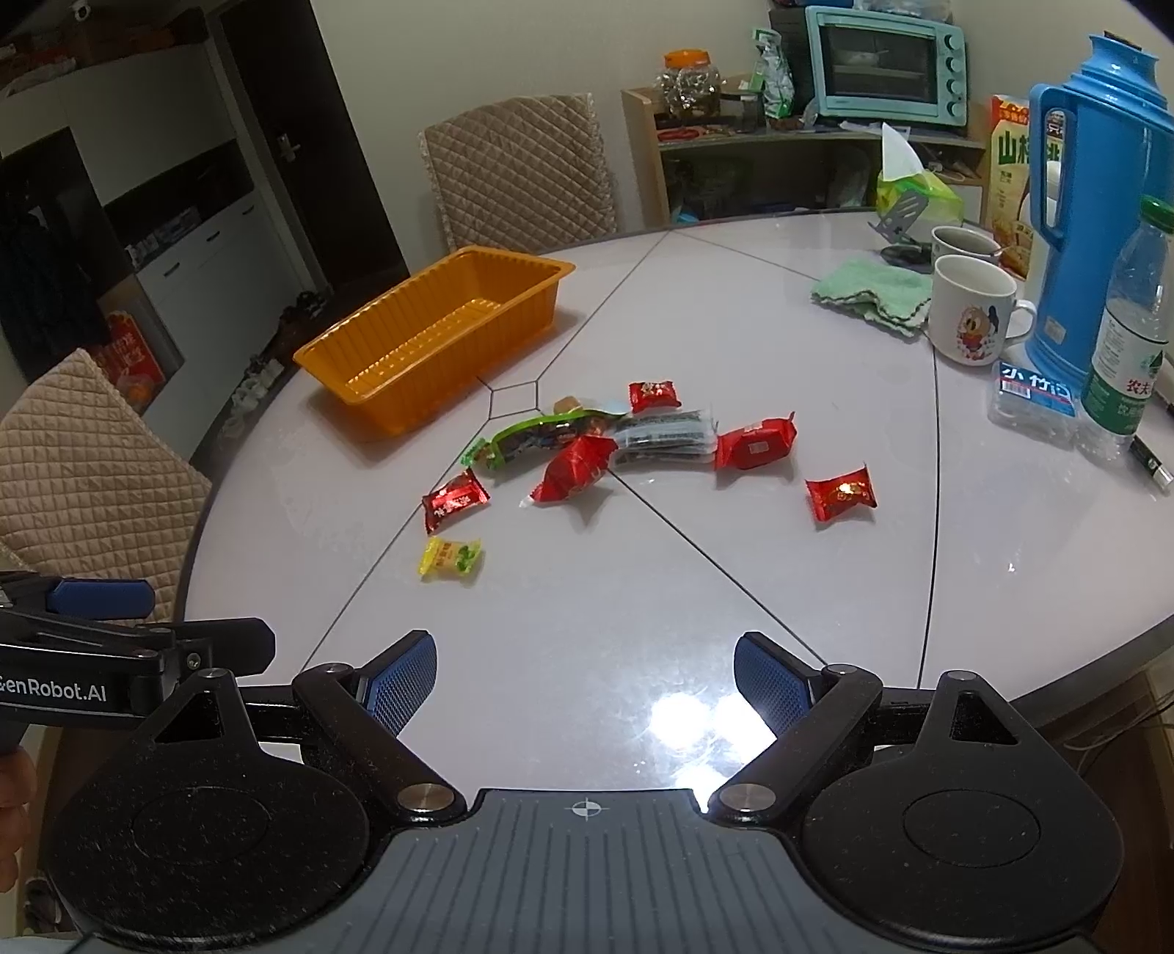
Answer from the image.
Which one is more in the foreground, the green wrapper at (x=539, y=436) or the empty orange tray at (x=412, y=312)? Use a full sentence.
From the camera's viewpoint, the closer of the green wrapper at (x=539, y=436) and the empty orange tray at (x=412, y=312) is the green wrapper.
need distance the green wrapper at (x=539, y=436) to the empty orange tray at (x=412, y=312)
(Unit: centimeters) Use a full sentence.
The real-world distance between the green wrapper at (x=539, y=436) and the empty orange tray at (x=412, y=312) is approximately 33.3 centimeters.
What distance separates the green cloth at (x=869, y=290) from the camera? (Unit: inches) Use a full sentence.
The distance from the camera to the green cloth at (x=869, y=290) is 18.5 inches.
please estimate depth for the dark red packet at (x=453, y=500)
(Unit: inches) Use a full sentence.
The distance from the camera to the dark red packet at (x=453, y=500) is 16.3 inches.
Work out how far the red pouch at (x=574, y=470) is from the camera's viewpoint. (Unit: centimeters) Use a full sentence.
In camera coordinates, the red pouch at (x=574, y=470) has a depth of 36.5 centimeters.
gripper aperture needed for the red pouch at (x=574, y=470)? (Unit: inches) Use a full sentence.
The red pouch at (x=574, y=470) is roughly 1.3 inches across.
